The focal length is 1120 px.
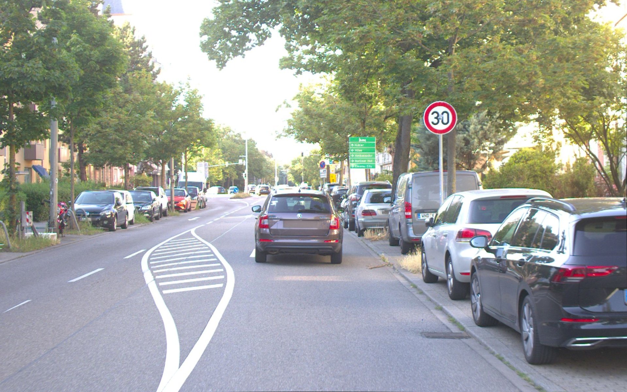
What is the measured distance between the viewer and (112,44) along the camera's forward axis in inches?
1477

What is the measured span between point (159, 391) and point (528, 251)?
4005mm

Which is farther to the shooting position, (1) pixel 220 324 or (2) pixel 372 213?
(2) pixel 372 213

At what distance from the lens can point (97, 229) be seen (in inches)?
1470

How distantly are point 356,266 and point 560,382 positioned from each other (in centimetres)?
1270

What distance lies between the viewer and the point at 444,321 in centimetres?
1340

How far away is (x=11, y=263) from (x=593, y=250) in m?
16.9

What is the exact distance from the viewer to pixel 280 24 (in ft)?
95.6

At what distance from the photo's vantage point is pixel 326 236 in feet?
68.5

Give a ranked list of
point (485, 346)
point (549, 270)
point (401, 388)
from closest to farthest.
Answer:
point (401, 388), point (549, 270), point (485, 346)

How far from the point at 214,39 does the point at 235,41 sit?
1273mm

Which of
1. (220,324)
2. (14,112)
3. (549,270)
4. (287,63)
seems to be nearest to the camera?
(549,270)

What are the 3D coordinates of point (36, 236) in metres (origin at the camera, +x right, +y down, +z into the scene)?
(-7.70, 1.23, 31.32)

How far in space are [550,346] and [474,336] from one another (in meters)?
2.83

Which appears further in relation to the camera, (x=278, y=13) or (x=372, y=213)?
(x=372, y=213)

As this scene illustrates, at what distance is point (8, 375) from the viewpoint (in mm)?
8984

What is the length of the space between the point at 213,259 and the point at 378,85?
1533cm

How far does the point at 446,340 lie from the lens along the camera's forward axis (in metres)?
11.9

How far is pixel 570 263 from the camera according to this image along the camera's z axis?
30.6 feet

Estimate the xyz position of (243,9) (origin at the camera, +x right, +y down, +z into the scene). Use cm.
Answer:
(-179, -477, 2950)

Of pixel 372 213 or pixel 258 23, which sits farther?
pixel 372 213

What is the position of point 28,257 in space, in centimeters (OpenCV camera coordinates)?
(-645, 149, 2546)

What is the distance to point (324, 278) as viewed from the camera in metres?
18.8
